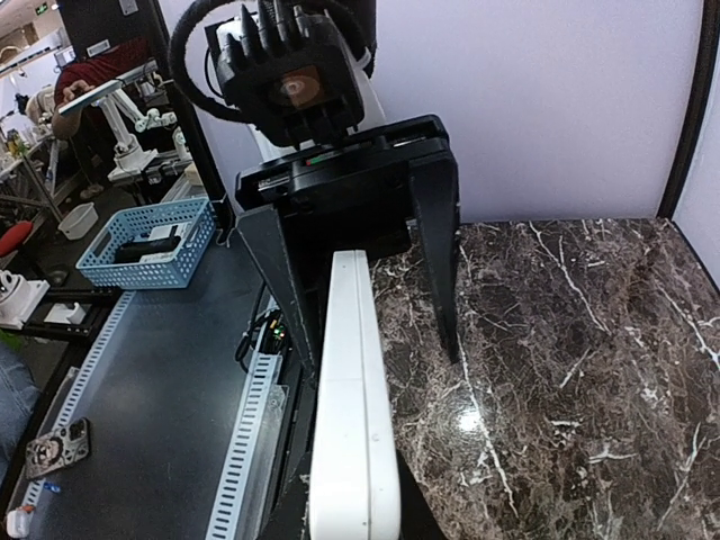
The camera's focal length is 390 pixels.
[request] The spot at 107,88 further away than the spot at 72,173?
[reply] No
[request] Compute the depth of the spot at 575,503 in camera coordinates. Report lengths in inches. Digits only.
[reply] 13.4
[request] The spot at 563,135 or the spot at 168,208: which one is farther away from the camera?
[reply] spot at 168,208
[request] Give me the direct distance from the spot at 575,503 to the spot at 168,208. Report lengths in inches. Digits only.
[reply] 37.0
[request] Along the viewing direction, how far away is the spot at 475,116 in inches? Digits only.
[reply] 24.8
